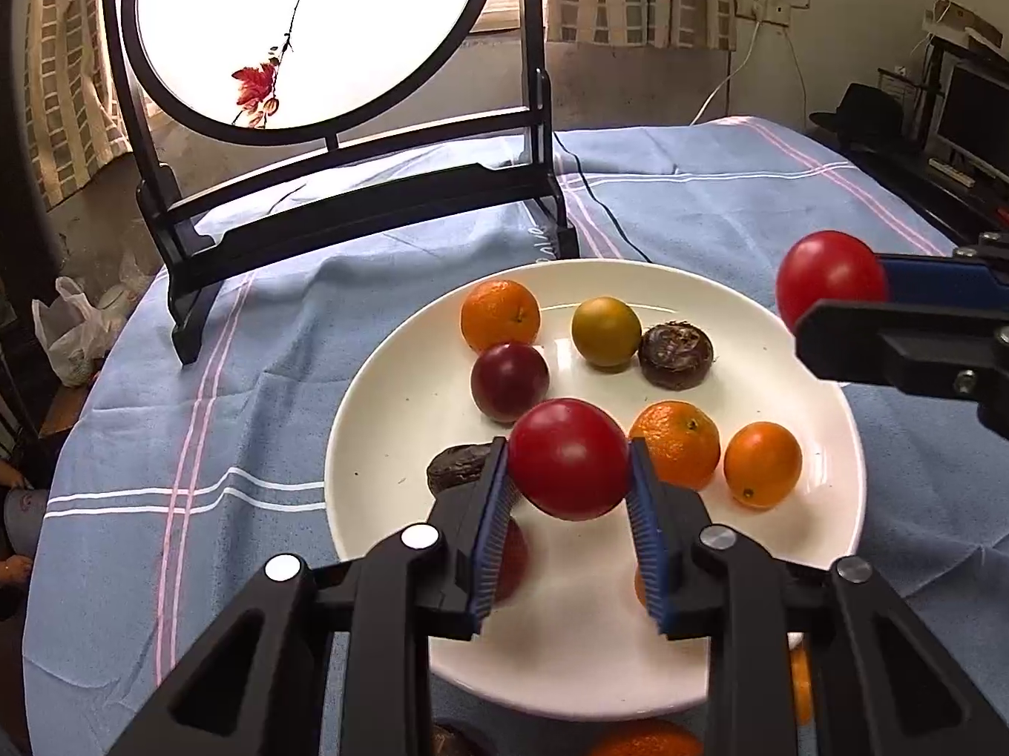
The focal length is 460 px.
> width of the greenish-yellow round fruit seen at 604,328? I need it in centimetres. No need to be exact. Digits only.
4
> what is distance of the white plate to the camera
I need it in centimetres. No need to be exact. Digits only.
15
